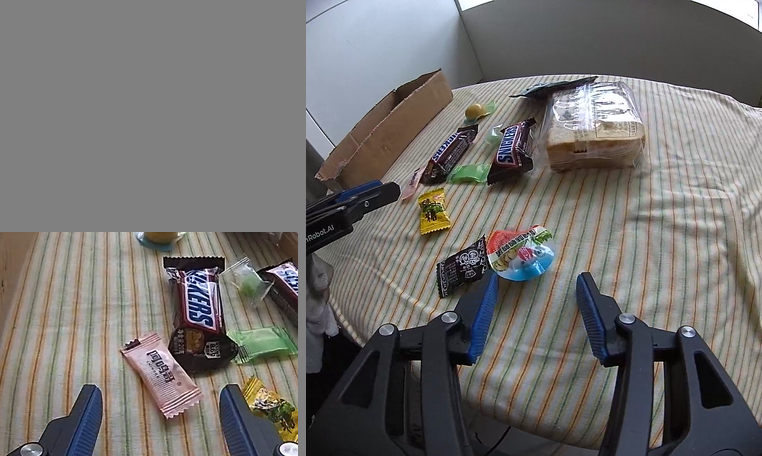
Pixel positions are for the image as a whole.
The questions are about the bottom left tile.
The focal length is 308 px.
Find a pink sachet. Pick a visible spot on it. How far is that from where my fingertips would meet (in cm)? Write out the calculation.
Where the fingertips would meet: at (161, 393), depth ≈ 13.1 cm
Pink sachet: at (162, 375), depth ≈ 15.1 cm
Forward = object depth − fingertip depth = 15.1 − 13.1 = 2.0 cm
Right of the fingertips ≈ 0.1 cm
Down from the fingertips ≈ -0.4 cm
Total distance = √(forward² + right² + down²) = √(2.0² + 0.1² + (-0.4)²) = 2.0 cm
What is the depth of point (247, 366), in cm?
16.9
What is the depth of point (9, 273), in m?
0.155
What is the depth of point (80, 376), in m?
0.148
